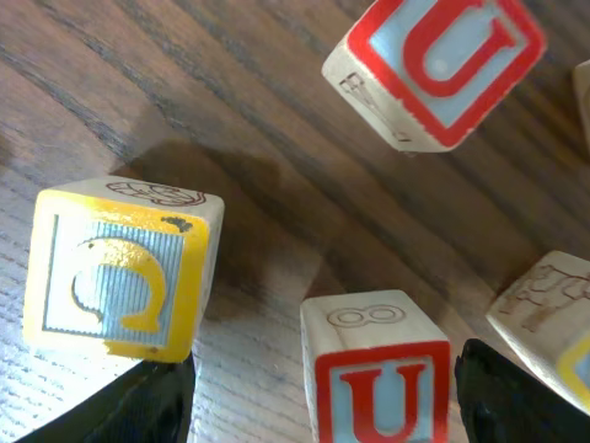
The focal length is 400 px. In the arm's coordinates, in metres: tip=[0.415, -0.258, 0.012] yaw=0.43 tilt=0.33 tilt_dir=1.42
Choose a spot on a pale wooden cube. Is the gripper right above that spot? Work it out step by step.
Pale wooden cube: pixel (375, 345)
Going straight down, the gripper lands at: (318, 363)
Error right in the picture ≈ 0.010 m
Error up in the picture ≈ 0.010 m
Picture right, in the arm's axes = (cos(yaw), sin(yaw)) = (cos(0.43), sin(0.43)) = (0.909, 0.417)
Picture up, in the arm's axes = (-sin(yaw), cos(yaw)) = (-0.417, 0.909)
Move = error right · picture right + error up · picture up = 0.010 · (0.909, 0.417) + 0.010 · (-0.417, 0.909) = (0.005, 0.013) m
New position = tip + move = (0.415, -0.258) + (0.005, 0.013) = (0.420, -0.245) m
Length of the move = √(0.005² + 0.013²) = 0.014 m
Lined up (within 0.02 m)? 0.014 < 0.02, so yes
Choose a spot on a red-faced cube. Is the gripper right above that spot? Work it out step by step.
Red-faced cube: pixel (430, 60)
Going straight down, the gripper lands at: (318, 363)
Error right in the picture ≈ 0.018 m
Error up in the picture ≈ 0.066 m
Picture right, in the arm's axes = (cos(yaw), sin(yaw)) = (cos(0.43), sin(0.43)) = (0.909, 0.417)
Picture up, in the arm's axes = (-sin(yaw), cos(yaw)) = (-0.417, 0.909)
Move = error right · picture right + error up · picture up = 0.018 · (0.909, 0.417) + 0.066 · (-0.417, 0.909) = (-0.011, 0.068) m
New position = tip + move = (0.415, -0.258) + (-0.011, 0.068) = (0.404, -0.190) m
Length of the move = √((-0.011)² + 0.068²) = 0.069 m
Lined up (within 0.02 m)? 0.069 ≥ 0.02, so no
